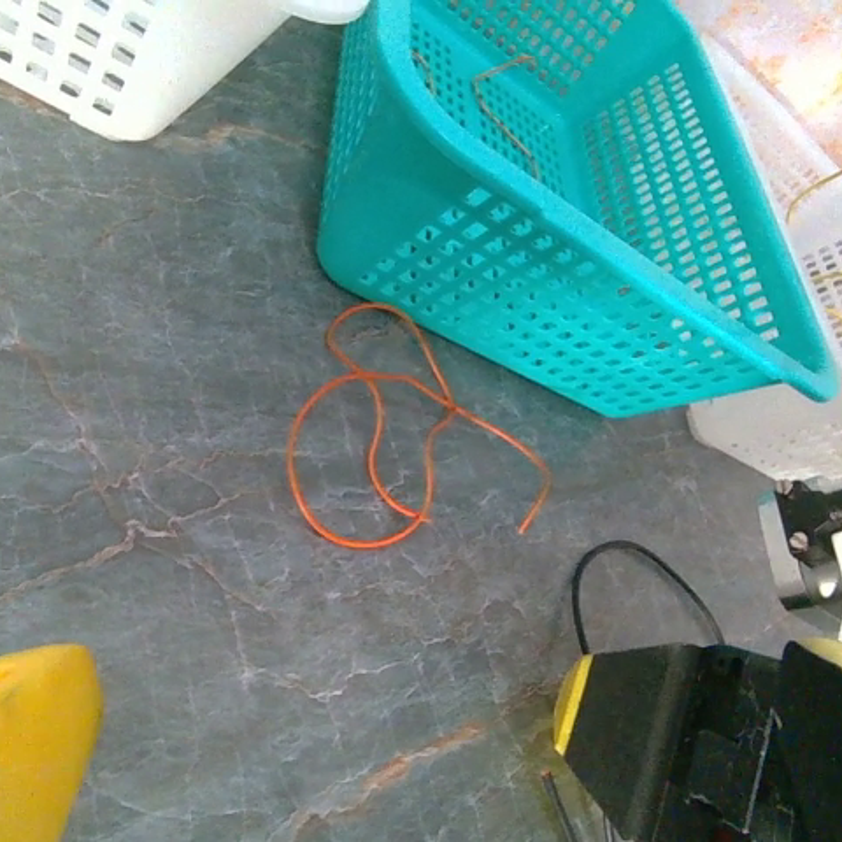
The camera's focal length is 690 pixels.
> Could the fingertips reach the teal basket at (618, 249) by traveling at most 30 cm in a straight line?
yes
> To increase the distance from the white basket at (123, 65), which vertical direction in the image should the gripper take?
down
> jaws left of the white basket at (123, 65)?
no
